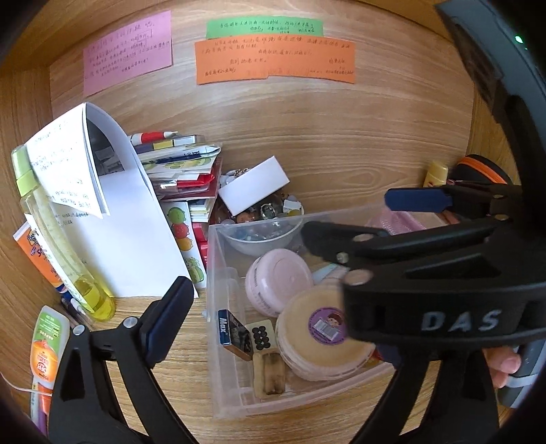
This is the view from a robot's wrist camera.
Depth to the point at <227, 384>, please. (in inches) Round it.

approximately 3 in

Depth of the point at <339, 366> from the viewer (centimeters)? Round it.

approximately 9 cm

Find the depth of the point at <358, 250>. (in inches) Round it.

approximately 3 in

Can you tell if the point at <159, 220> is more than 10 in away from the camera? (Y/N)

N

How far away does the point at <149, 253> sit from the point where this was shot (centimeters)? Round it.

approximately 18 cm

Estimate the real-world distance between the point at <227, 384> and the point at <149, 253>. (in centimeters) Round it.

approximately 14 cm

